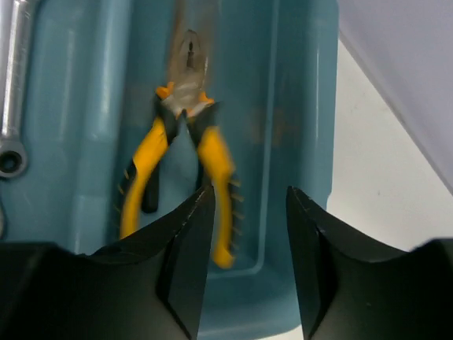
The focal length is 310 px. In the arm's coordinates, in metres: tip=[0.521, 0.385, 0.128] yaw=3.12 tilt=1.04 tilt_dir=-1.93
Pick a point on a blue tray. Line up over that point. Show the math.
Blue tray: pixel (303, 80)
Going straight down, the gripper lands at: (186, 188)
Offset right in the picture ~ 0.056 m
Offset up in the picture ~ 0.072 m
Picture right, in the arm's axes = (cos(yaw), sin(yaw)) = (cos(3.12), sin(3.12)) = (-1.000, 0.022)
Picture up, in the arm's axes = (-sin(yaw), cos(yaw)) = (-0.022, -1.000)
Move = offset right * picture right + offset up * picture up = 0.056 * (-1.000, 0.022) + 0.072 * (-0.022, -1.000) = (-0.058, -0.071) m
Goal = tip + move = (0.521, 0.385) + (-0.058, -0.071) = (0.463, 0.314) m
Distance to move = sqrt((-0.058)**2 + (-0.071)**2) = 0.092 m
Lined up before moving (within 0.02 m)? 0.092 >= 0.02, so no
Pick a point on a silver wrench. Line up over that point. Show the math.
Silver wrench: pixel (16, 65)
Going straight down, the gripper lands at: (186, 188)
Offset right in the picture ~ -0.111 m
Offset up in the picture ~ 0.078 m
Picture right, in the arm's axes = (cos(yaw), sin(yaw)) = (cos(3.12), sin(3.12)) = (-1.000, 0.022)
Picture up, in the arm's axes = (-sin(yaw), cos(yaw)) = (-0.022, -1.000)
Move = offset right * picture right + offset up * picture up = -0.111 * (-1.000, 0.022) + 0.078 * (-0.022, -1.000) = (0.109, -0.080) m
Goal = tip + move = (0.521, 0.385) + (0.109, -0.080) = (0.630, 0.305) m
Distance to move = sqrt(0.109**2 + (-0.080)**2) = 0.135 m
Lined up before moving (within 0.02 m)? 0.135 >= 0.02, so no
